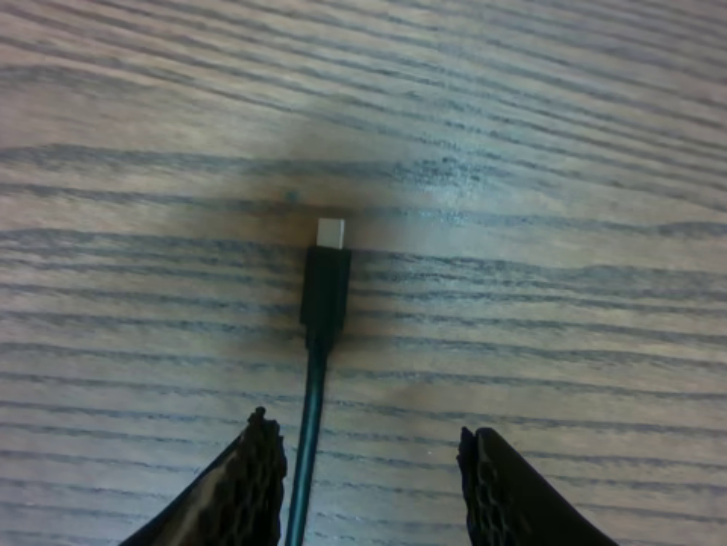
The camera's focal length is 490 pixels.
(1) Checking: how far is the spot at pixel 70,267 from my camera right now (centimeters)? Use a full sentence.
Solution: The distance between the lens and the spot at pixel 70,267 is 12.7 cm.
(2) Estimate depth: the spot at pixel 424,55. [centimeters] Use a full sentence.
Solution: From where the picture was taken, the spot at pixel 424,55 is about 12.5 cm away.
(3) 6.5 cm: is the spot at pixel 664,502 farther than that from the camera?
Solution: yes
